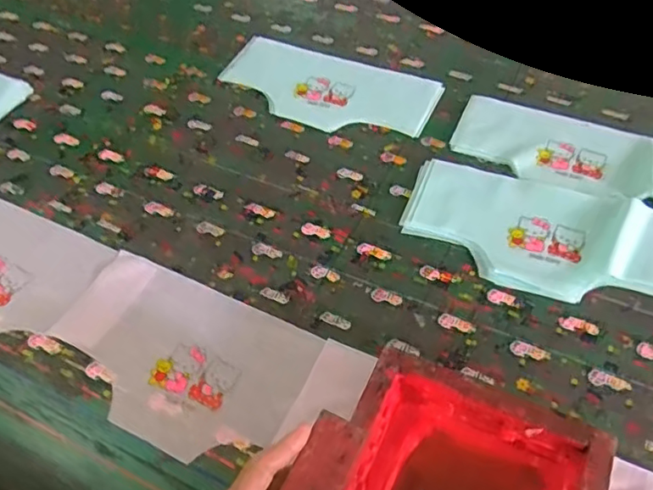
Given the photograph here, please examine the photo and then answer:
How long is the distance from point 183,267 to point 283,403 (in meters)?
0.206

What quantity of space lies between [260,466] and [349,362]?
15.7 cm

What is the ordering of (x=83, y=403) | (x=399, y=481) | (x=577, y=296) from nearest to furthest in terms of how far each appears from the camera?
(x=399, y=481), (x=83, y=403), (x=577, y=296)

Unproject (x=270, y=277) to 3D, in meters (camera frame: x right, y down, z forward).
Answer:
(-0.063, 0.037, 0.636)

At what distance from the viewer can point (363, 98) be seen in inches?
32.48

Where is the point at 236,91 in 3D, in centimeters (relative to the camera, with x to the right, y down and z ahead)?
(-13.5, -23.0, 84.5)

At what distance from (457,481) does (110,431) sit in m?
0.324

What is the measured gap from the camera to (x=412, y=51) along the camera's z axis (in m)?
0.898

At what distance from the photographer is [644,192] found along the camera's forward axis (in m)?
0.683

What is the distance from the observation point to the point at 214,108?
826 mm

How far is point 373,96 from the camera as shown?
0.827m

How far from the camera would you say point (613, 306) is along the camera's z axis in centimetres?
60.0

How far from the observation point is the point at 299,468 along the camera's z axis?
1.450 feet

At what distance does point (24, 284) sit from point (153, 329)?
17.4 centimetres

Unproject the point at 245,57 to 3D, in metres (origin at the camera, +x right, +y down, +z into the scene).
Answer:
(-0.129, -0.300, 0.898)

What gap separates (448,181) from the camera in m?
0.708

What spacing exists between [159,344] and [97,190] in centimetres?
25.8

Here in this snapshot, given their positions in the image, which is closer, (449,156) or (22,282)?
(22,282)

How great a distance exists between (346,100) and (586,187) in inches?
13.70

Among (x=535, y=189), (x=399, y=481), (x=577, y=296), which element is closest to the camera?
(x=399, y=481)

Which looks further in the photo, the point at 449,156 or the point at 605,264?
the point at 449,156

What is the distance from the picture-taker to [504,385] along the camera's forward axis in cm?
55.3
